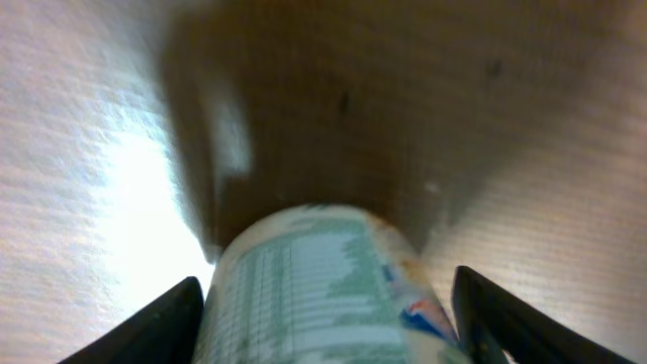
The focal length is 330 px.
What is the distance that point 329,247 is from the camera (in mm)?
76

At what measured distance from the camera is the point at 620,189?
0.105 m

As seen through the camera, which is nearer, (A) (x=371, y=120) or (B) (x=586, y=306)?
(A) (x=371, y=120)

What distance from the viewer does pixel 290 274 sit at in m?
0.071

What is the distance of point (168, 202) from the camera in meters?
0.091

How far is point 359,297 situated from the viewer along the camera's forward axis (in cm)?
6.4

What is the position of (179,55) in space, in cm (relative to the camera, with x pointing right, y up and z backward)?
(-3.1, 2.8, -7.2)

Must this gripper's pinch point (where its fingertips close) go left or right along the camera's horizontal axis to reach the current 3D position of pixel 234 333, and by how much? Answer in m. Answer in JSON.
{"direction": "left", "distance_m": 0.017}

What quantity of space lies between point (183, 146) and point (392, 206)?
6.2cm

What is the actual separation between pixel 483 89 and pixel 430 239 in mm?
50

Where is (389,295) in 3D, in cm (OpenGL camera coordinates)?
(1.4, -2.3, -6.6)

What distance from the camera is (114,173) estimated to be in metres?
0.085

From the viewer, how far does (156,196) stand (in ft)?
0.295

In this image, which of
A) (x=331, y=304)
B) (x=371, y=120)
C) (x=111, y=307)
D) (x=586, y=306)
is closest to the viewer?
(x=331, y=304)

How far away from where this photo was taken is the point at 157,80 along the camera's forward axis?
0.243 ft

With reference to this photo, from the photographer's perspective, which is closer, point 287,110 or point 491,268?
point 287,110

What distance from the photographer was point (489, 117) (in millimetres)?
87

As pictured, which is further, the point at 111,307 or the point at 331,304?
the point at 111,307

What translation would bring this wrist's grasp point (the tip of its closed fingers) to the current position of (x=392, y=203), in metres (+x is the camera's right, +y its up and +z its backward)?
(0.022, 0.028, -0.004)

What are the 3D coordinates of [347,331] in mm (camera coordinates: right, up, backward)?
(5, -27, -58)

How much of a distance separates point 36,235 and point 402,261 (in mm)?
102

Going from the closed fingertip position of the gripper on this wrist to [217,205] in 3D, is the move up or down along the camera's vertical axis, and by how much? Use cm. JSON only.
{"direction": "up", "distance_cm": 2.8}

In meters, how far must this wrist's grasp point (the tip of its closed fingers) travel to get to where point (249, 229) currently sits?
0.029

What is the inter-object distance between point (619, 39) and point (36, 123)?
0.141 m

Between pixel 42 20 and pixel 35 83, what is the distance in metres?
0.014

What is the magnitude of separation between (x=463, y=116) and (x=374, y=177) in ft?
0.093

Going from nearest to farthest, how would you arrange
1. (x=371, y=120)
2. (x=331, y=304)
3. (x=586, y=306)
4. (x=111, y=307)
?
(x=331, y=304), (x=371, y=120), (x=111, y=307), (x=586, y=306)
